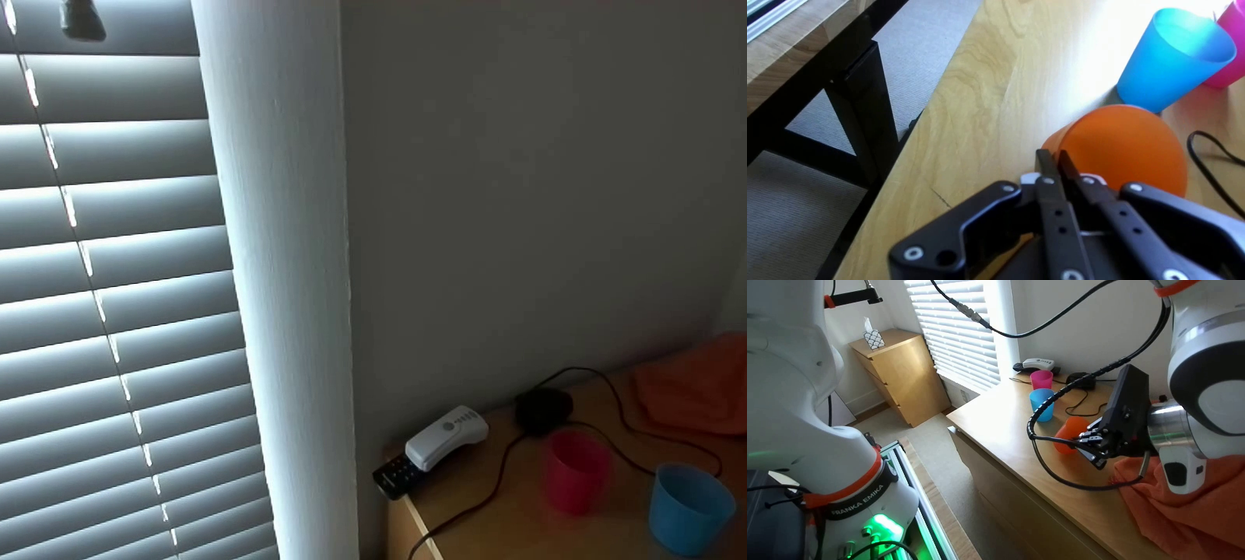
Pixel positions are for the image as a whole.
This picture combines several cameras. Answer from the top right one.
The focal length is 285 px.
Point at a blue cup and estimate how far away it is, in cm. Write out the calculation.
Location: (1171, 66)
Edge pixels: (1137, 44), (1203, 80)
Size in the image = sqrt((1203 - 1137)**2 + (80 - 44)**2) = 75 px
Real size ~ 6.4 cm
Depth = focal length * real size / size in the image = 285 * 6.4 / 75 = 24.3 cm
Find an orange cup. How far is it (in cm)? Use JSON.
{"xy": [1130, 149], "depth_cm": 18.6}
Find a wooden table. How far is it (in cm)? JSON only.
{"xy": [976, 124], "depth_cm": 25.9}
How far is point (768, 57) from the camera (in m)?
0.295
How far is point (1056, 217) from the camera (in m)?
0.095
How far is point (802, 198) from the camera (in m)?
0.919
